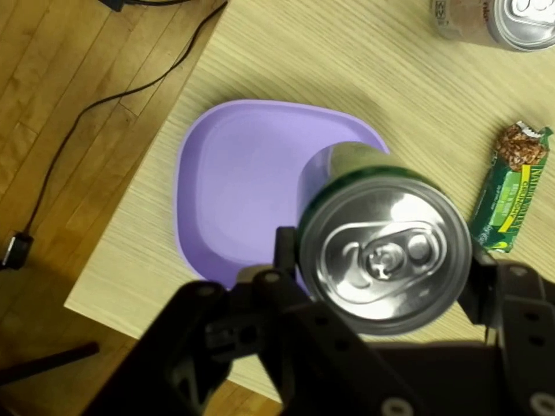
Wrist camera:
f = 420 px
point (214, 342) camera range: 4.5 in.
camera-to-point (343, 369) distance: 3.1 in.
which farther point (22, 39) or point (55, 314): Point (55, 314).
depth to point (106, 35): 40.7 in.
